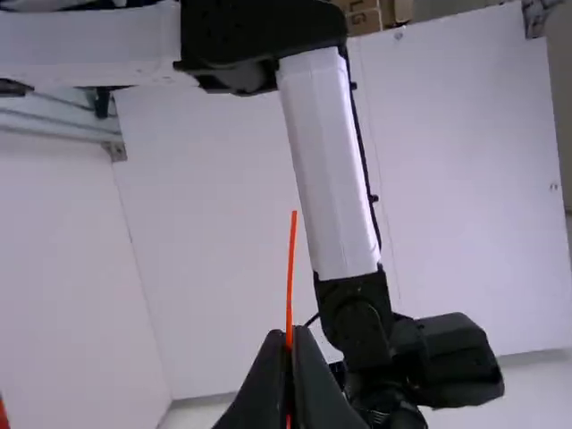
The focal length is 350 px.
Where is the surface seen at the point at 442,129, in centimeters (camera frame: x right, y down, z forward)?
(34.4, -19.8, 77.0)

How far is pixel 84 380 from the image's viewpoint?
61.2 centimetres

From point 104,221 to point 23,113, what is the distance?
271 millimetres

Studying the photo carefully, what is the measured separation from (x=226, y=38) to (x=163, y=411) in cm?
88.0

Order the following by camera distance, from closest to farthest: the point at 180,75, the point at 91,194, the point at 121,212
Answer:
the point at 180,75, the point at 91,194, the point at 121,212

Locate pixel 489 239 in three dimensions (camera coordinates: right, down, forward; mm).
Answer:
(461, 49, 795)

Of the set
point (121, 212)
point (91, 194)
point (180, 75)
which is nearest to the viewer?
point (180, 75)

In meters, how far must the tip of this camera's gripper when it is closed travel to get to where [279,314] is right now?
0.77

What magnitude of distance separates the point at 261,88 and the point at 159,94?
58.3 centimetres

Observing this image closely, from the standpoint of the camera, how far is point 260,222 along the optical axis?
2.682 ft

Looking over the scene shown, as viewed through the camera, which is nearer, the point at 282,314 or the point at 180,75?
the point at 180,75

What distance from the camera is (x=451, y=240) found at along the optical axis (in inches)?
31.50

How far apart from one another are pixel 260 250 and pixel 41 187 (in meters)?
0.45

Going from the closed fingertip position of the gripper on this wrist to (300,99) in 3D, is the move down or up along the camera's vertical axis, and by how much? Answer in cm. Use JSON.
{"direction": "up", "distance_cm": 12.4}

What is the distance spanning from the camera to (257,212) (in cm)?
81.5

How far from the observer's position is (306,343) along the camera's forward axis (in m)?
0.08

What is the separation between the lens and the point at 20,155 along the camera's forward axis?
22.01 inches

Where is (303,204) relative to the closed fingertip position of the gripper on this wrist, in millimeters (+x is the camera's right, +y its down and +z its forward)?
(12, -46, 181)

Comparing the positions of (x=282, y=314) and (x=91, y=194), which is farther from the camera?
(x=282, y=314)

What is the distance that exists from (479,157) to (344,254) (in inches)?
25.64

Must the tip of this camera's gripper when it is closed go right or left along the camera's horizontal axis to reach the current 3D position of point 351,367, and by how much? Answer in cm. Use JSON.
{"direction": "right", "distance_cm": 5.0}

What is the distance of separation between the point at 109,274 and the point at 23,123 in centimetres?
33.4

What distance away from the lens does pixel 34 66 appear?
0.931 ft

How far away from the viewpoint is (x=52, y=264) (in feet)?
1.92

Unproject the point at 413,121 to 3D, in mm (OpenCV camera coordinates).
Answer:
(279, -214, 772)

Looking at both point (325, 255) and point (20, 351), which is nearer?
point (325, 255)

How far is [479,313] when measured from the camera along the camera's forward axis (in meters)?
0.81
